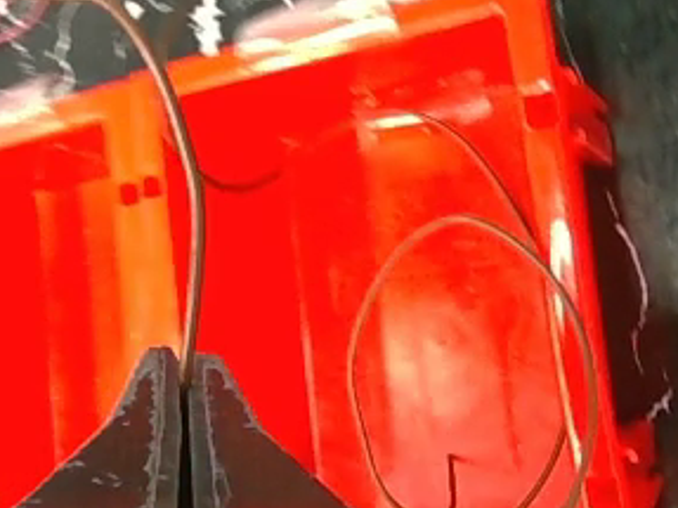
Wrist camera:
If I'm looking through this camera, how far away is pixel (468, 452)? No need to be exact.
31 cm
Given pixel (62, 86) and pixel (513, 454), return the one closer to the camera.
Pixel (513, 454)
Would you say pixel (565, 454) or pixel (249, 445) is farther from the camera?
Pixel (565, 454)
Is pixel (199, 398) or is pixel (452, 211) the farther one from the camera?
Pixel (452, 211)
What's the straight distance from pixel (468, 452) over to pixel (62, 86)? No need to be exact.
22 cm
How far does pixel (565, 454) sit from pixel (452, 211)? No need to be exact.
8 cm
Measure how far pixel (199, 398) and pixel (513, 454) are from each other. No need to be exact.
20 cm
